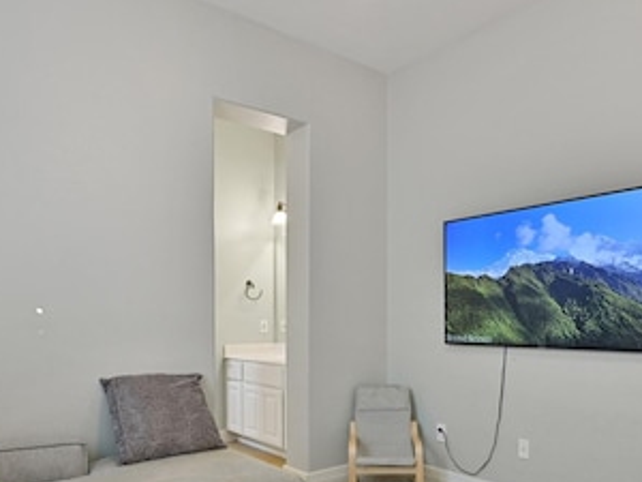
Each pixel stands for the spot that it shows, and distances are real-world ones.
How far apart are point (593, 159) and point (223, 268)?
132 inches

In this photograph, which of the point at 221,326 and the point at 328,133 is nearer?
the point at 328,133

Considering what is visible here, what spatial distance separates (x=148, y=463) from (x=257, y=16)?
8.95ft

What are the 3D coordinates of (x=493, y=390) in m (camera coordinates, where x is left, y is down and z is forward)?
(-1.11, 0.97, 3.40)

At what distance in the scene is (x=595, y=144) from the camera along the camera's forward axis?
3.08m

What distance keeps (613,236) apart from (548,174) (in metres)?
0.60

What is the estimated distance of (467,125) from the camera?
3792 mm

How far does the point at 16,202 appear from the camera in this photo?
281 centimetres

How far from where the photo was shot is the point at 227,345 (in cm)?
514

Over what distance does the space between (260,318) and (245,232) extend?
85 cm

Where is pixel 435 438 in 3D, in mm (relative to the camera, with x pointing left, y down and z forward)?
(-813, 1397, 3716)

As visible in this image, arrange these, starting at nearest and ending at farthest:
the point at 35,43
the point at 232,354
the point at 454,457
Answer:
1. the point at 35,43
2. the point at 454,457
3. the point at 232,354

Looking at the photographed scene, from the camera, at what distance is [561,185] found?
3.20m

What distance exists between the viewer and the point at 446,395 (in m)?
3.69

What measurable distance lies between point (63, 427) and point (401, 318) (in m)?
2.36

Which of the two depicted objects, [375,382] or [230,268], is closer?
[375,382]

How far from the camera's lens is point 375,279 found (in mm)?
4193

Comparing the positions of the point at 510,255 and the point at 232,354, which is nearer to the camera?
the point at 510,255

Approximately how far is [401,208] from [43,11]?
248 centimetres

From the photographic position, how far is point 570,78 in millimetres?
3246

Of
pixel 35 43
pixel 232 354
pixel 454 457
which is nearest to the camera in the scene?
pixel 35 43

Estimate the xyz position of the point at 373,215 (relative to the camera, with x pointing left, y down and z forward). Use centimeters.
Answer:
(-41, -17, 425)

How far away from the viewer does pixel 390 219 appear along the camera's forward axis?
4283mm
